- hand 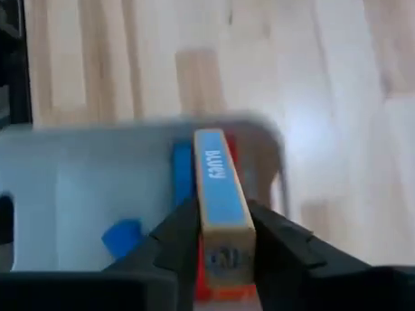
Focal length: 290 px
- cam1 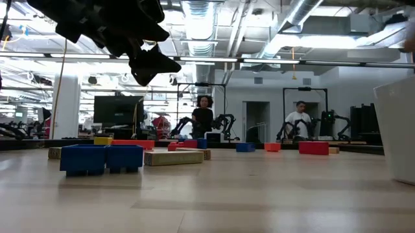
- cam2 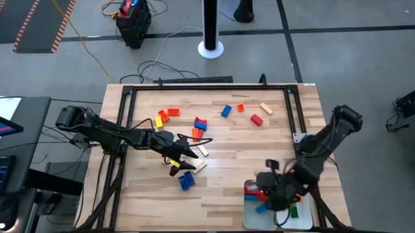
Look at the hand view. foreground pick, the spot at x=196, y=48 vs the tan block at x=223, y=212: tan block at x=223, y=212
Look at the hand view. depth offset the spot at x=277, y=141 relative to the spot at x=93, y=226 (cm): -5
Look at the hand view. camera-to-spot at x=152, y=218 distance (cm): 23
